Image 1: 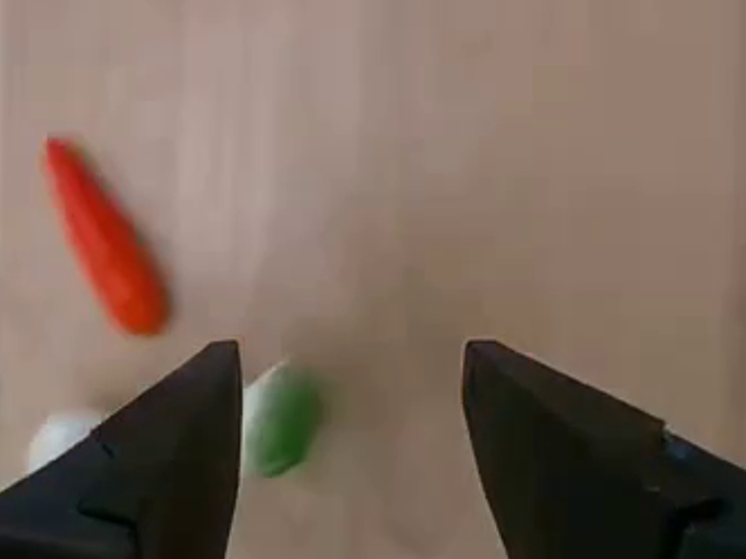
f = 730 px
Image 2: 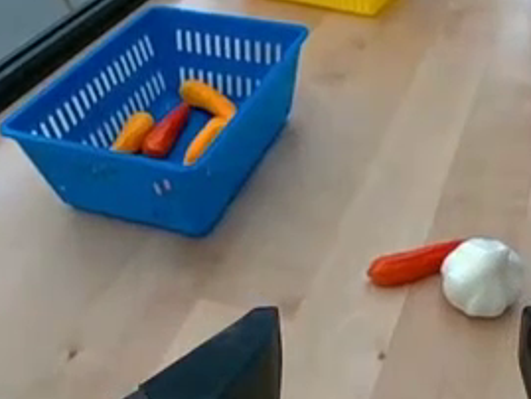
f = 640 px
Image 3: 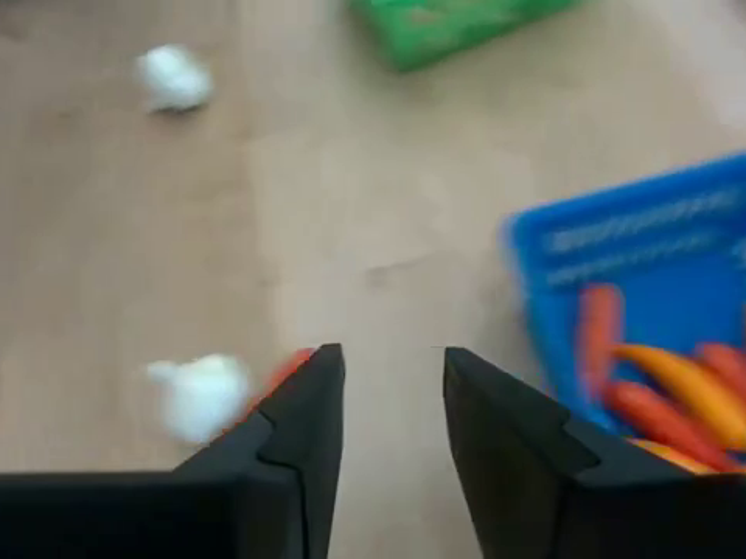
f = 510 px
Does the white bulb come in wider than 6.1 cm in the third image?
No
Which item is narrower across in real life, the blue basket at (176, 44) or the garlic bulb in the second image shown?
The garlic bulb
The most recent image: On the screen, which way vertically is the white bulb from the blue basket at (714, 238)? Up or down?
Up
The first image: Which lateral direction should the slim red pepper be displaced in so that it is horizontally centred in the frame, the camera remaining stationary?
Right
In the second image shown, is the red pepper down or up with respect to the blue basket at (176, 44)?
Down
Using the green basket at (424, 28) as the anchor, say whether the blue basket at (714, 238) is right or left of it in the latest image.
Right
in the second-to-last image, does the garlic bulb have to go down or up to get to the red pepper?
Up
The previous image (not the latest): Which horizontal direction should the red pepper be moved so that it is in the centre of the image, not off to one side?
Right
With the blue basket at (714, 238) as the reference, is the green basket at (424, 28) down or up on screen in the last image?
Up
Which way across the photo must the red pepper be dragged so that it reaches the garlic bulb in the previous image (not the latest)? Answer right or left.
Right
